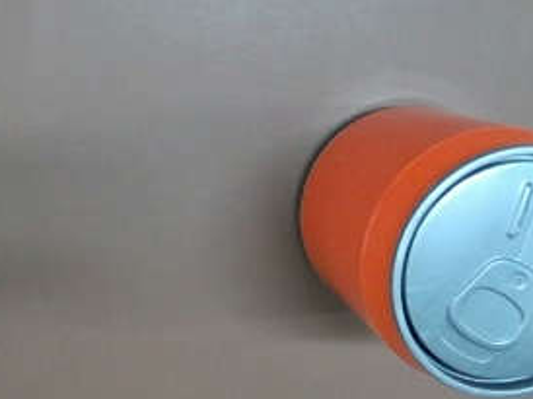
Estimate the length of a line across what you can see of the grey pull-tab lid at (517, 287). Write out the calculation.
Actual size ≈ 15.7 cm
Edges: (517, 148), (517, 392)
Apparent size = 392 - 148 = 244 px
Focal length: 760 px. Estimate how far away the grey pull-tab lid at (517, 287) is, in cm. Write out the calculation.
Depth = focal length * actual size / apparent size = 760 * 15.7 / 244 = 48.9 cm
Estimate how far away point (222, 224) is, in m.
0.657
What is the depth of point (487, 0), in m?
0.631
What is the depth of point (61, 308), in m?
0.663
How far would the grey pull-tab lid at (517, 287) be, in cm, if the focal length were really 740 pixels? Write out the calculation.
Depth = focal length * actual size / apparent size = 740 * 15.7 / 244 = 47.6 cm
